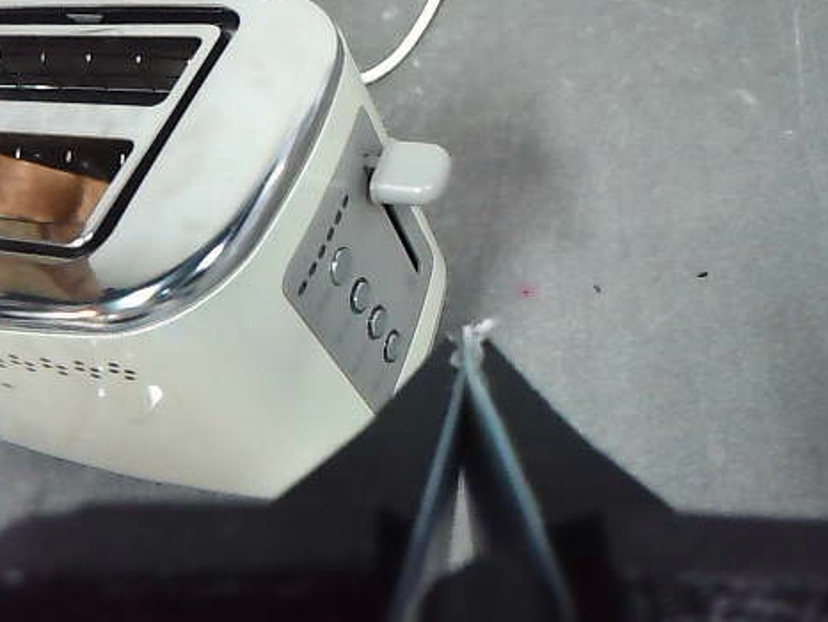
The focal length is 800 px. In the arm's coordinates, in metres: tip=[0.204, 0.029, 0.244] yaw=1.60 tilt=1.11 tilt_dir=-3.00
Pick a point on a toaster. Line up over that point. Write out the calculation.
Toaster: pixel (171, 267)
Where the gripper would land: below the image
Offset right in the image ≈ -0.106 m
Offset up in the image ≈ 0.073 m
Image right, in the arm's axes = (cos(yaw), sin(yaw)) = (cos(1.60), sin(1.60)) = (-0.029, 1.000)
Image up, in the arm's axes = (-sin(yaw), cos(yaw)) = (-1.000, -0.029)
Move = offset right × image right + offset up × image up = -0.106 × (-0.029, 1.000) + 0.073 × (-1.000, -0.029) = (-0.070, -0.108) m
Goal = tip + move = (0.204, 0.029) + (-0.070, -0.108) = (0.134, -0.079) m
Length of the move = √((-0.070)² + (-0.108)²) = 0.129 m
Lined up already (within 0.02 m)? 0.129 ≥ 0.02, so no
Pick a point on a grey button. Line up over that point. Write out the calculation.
Grey button: pixel (342, 262)
Where the gripper would land: below the image
Offset right in the image ≈ -0.075 m
Offset up in the image ≈ 0.107 m
Image right, in the arm's axes = (cos(yaw), sin(yaw)) = (cos(1.60), sin(1.60)) = (-0.029, 1.000)
Image up, in the arm's axes = (-sin(yaw), cos(yaw)) = (-1.000, -0.029)
Move = offset right × image right + offset up × image up = -0.075 × (-0.029, 1.000) + 0.107 × (-1.000, -0.029) = (-0.105, -0.078) m
Goal = tip + move = (0.204, 0.029) + (-0.105, -0.078) = (0.099, -0.049) m
Length of the move = √((-0.105)² + (-0.078)²) = 0.131 m
Lined up already (within 0.02 m)? 0.131 ≥ 0.02, so no
